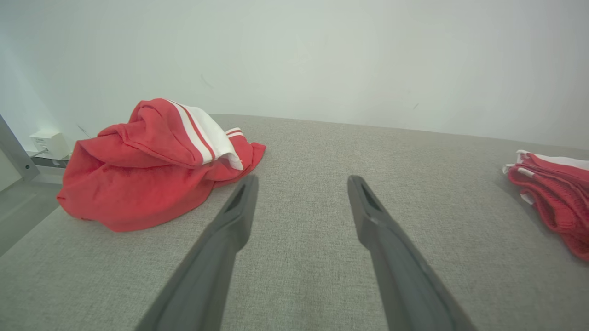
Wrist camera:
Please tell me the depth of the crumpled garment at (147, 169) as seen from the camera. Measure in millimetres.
198 mm
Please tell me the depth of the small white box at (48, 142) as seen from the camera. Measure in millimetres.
734 mm
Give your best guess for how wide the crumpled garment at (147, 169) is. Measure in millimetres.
99 mm
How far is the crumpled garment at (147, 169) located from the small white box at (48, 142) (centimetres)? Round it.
89 cm
